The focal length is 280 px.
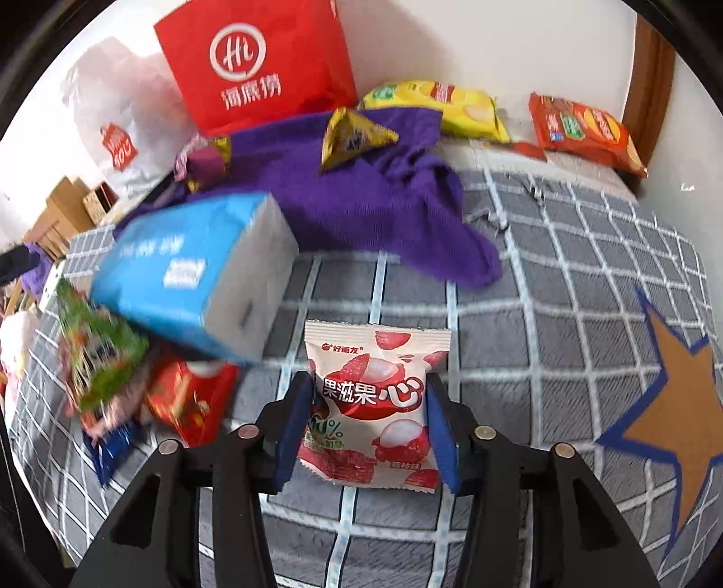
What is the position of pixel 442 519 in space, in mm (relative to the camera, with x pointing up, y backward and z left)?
(-91, -91, -32)

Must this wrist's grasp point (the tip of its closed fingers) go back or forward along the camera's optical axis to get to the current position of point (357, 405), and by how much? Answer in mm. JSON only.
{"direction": "back", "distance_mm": 27}

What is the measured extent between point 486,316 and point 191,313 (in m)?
0.144

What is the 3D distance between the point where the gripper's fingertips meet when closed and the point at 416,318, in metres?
0.044

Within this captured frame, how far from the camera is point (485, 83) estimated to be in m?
0.283

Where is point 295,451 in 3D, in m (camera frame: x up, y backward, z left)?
(-0.048, -0.082, 0.024)

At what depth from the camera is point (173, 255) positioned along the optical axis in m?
0.120

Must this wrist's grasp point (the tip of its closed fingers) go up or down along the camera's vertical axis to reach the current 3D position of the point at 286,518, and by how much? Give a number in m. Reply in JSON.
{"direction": "down", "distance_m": 0.061}

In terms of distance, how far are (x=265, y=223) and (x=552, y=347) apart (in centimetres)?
16.9

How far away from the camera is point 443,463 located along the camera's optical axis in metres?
0.077

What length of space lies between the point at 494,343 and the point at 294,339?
107 mm

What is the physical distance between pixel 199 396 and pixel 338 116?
230mm

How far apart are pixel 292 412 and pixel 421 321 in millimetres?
86

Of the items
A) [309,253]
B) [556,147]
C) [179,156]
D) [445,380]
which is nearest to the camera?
[445,380]

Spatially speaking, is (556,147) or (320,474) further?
(556,147)

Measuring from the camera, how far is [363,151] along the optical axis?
0.768ft

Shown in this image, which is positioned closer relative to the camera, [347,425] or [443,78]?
[347,425]

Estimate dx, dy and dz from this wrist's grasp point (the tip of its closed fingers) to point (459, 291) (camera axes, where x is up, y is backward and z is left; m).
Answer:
(0.046, -0.024, -0.051)

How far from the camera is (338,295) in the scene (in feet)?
0.538

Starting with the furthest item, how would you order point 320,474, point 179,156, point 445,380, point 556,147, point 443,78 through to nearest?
point 443,78, point 556,147, point 179,156, point 445,380, point 320,474

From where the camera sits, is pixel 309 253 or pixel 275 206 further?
pixel 309 253

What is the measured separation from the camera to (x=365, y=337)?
121 mm

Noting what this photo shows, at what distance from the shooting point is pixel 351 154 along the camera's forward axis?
0.754ft

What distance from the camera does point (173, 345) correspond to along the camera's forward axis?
0.135 meters

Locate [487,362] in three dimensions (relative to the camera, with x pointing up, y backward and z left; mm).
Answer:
(-27, -126, -59)

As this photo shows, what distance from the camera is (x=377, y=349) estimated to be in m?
0.117

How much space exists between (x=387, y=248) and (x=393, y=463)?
0.403 feet
